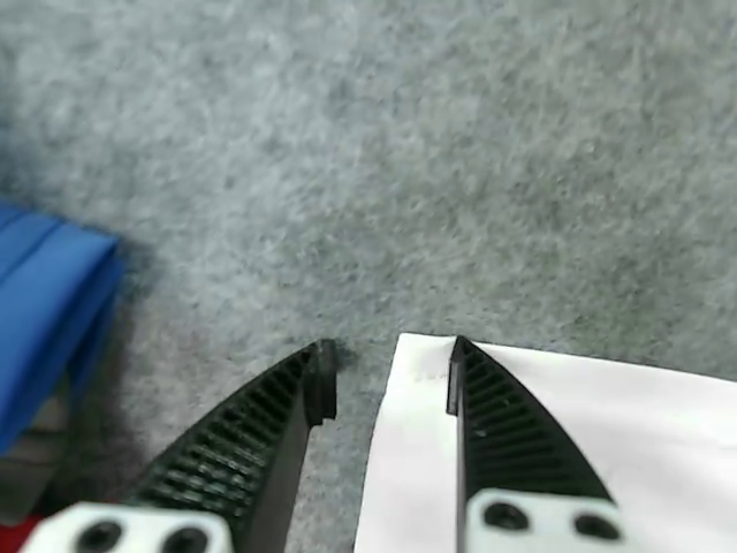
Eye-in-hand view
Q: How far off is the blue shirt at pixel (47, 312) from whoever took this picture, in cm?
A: 8.5 cm
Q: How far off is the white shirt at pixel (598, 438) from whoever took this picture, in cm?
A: 12.7 cm
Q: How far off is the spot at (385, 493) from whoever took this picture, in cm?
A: 13.4 cm
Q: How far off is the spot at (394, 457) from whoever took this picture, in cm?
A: 13.0 cm
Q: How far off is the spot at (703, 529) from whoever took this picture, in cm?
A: 13.4 cm
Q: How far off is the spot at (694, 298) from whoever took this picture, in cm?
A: 11.8 cm
